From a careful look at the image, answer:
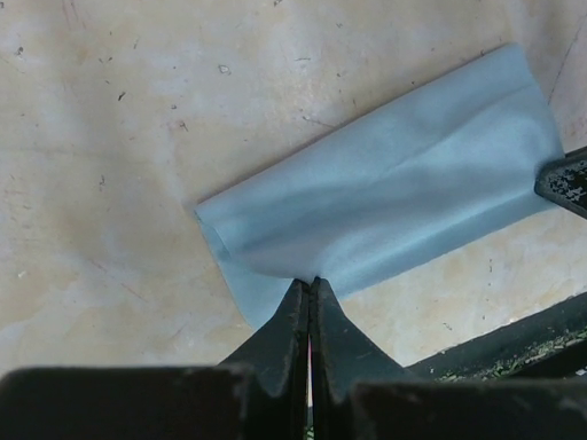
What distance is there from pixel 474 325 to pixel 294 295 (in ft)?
0.358

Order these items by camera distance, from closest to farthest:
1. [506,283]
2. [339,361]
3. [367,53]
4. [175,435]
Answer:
1. [175,435]
2. [339,361]
3. [367,53]
4. [506,283]

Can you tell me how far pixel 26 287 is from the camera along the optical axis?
14.3 centimetres

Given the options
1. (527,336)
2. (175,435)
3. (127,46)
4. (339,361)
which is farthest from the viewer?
(527,336)

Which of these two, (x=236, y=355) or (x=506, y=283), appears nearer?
(x=236, y=355)

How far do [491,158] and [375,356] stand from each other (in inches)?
4.45

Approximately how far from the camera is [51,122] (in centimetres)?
13.6

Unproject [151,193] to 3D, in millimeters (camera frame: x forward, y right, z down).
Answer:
(148, -46, -9)

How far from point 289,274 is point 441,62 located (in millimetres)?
98

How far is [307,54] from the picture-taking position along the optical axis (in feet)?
0.505

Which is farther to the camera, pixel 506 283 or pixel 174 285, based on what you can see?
pixel 506 283

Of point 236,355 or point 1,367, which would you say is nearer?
point 236,355

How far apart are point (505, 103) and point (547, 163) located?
0.028 m

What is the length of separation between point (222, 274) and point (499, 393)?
0.134 meters

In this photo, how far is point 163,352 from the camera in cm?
15.9

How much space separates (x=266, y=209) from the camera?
0.156m

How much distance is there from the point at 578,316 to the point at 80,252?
0.247 metres

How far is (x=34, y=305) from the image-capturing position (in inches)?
5.68

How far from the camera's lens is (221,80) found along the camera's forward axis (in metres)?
0.148

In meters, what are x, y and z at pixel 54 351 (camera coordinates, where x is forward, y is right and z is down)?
(0.149, -0.079, 0.044)

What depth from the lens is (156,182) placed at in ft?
0.485

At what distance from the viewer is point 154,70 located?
5.57 inches

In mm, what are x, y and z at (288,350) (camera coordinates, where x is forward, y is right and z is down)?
(88, -1, 26)
